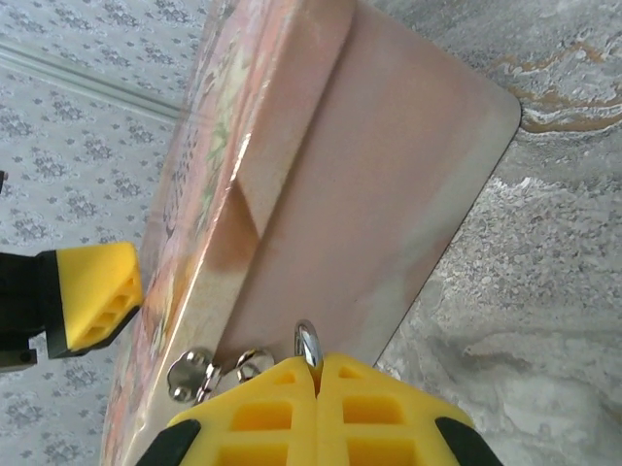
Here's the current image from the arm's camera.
The surface at x=168, y=382 has a depth from the camera of 0.124 m.
In this image, the depth of the metal clasp at x=194, y=374 is roughly 0.125 m.
The surface at x=331, y=215 has a depth from the camera of 0.112 m.
The distance from the camera to the surface at x=17, y=201 minus the distance to the surface at x=396, y=245 comes out to 0.512 m.
Out of the surface at x=17, y=217 and the surface at x=542, y=163, closest to the camera is the surface at x=542, y=163.
The distance from the camera to the surface at x=87, y=374 is 0.647 m.
The 3D distance between the metal clasp at x=194, y=374 and the surface at x=396, y=245 comes to 0.080 m.
